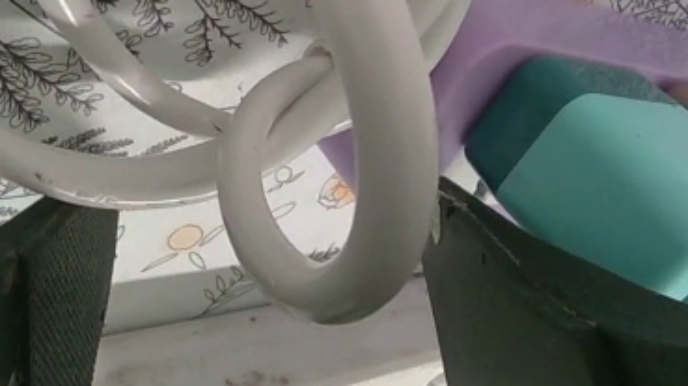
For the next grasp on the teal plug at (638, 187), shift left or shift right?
right
